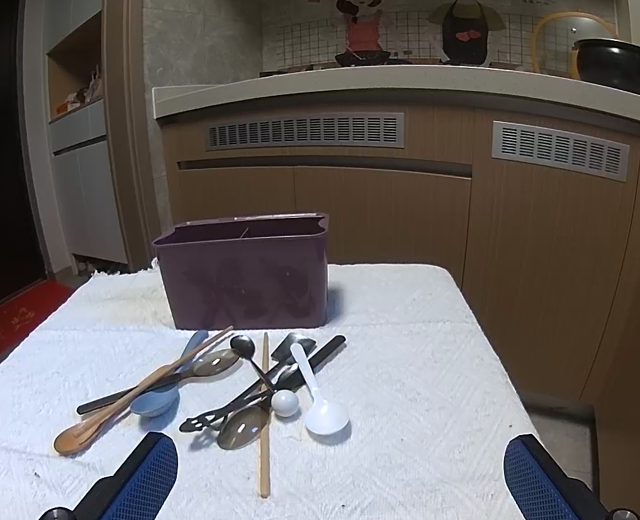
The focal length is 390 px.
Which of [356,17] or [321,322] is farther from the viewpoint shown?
[356,17]

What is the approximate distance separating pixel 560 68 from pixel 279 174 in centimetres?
98.2

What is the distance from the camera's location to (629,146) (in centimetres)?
56.6

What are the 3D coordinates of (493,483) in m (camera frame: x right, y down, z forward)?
(0.116, 0.145, 0.207)

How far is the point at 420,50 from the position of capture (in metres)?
1.219

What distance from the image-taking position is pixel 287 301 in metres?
0.401

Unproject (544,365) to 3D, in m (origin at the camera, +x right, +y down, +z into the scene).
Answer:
(0.549, 0.242, 0.808)

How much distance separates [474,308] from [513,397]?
1.978 ft

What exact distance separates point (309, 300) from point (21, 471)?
1.076 ft

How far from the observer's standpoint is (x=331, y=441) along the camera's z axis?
26.0 cm

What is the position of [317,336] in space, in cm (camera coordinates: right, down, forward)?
(-0.3, 7.9, 39.5)

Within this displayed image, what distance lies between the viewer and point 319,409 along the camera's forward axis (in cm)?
28.4

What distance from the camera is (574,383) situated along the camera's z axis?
30.57 inches

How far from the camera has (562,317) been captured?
0.749 meters

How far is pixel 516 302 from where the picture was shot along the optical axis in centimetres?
80.0

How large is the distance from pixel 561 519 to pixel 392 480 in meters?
0.185

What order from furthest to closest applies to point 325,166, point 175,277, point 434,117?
point 325,166 > point 434,117 > point 175,277

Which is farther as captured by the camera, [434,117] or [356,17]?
[356,17]

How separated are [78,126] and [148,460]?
2.121m

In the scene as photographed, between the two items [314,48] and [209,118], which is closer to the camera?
[209,118]

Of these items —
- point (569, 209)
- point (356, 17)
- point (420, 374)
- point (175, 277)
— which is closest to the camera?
point (420, 374)

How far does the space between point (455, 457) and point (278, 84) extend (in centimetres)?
88.5

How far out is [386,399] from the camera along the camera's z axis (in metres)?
0.300
